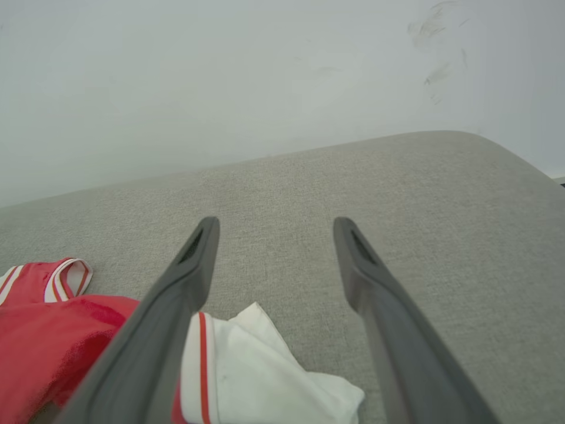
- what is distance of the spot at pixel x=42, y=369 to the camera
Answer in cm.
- 14.1 cm
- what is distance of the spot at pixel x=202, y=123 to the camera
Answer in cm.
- 56.6 cm
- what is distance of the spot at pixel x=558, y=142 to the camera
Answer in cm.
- 66.0 cm
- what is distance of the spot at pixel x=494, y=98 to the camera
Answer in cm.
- 58.6 cm
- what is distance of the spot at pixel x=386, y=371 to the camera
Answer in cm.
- 6.6 cm
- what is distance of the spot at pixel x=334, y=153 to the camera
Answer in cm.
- 41.3 cm
